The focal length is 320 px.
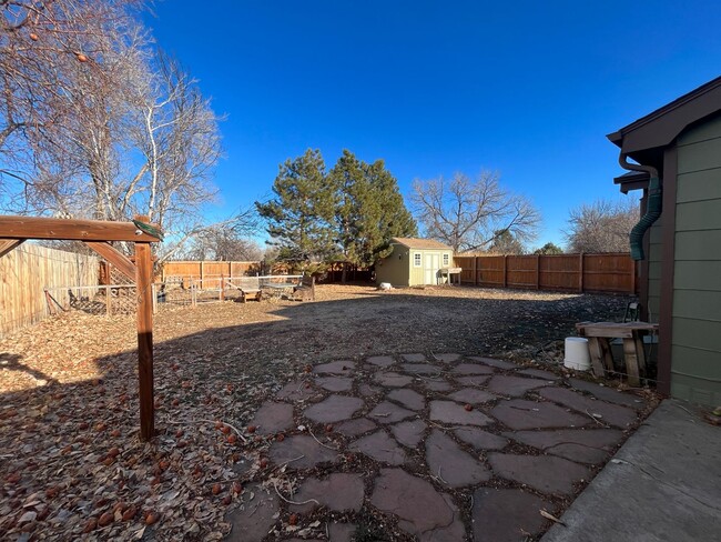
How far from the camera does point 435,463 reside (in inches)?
79.6

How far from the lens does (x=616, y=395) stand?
3010 millimetres

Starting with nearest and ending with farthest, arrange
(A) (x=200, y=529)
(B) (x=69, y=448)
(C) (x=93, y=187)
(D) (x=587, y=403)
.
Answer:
(A) (x=200, y=529) → (B) (x=69, y=448) → (D) (x=587, y=403) → (C) (x=93, y=187)

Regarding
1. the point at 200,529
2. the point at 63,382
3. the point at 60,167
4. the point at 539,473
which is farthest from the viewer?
the point at 60,167

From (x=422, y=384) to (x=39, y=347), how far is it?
593 cm

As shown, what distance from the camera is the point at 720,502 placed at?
5.38ft

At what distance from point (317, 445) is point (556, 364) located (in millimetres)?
3101

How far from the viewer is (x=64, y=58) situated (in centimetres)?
373

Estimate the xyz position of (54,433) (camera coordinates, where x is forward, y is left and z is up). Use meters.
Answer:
(2.57, 2.43, -1.29)

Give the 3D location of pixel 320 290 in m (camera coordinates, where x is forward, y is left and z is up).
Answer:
(15.80, 1.98, -0.95)

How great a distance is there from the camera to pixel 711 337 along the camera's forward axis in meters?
2.76

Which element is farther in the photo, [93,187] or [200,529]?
[93,187]

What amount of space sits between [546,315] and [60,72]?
9.14 m

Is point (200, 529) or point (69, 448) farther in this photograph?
point (69, 448)

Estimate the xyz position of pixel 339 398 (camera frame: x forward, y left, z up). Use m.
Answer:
(3.05, 0.19, -1.20)

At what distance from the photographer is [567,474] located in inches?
74.5

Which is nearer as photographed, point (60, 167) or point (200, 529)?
point (200, 529)

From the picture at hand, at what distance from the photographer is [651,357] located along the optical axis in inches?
152

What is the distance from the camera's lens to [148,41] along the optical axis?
20.1ft

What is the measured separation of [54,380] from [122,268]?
2.61 m

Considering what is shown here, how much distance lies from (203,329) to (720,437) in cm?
709

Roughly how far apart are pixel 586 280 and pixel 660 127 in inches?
516

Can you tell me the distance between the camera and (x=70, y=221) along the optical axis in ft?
7.09
